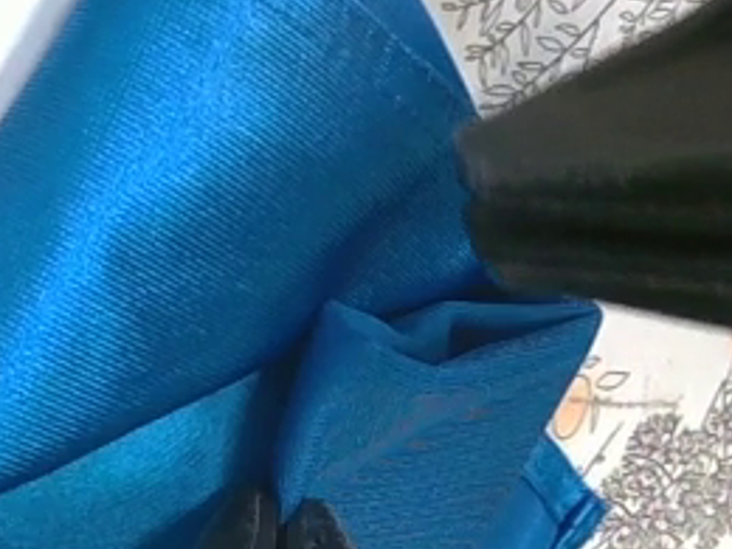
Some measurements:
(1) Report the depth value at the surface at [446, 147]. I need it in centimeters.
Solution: Approximately 13.6 centimeters.
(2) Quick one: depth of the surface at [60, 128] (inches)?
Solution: Maybe 4.3 inches.
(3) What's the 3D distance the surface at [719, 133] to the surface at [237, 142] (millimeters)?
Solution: Roughly 47 millimeters.
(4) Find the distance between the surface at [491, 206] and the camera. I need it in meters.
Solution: 0.115 meters or so.
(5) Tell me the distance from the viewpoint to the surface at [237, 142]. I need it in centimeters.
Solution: Close to 11.7 centimeters.
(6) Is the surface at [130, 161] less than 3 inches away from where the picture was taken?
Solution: No
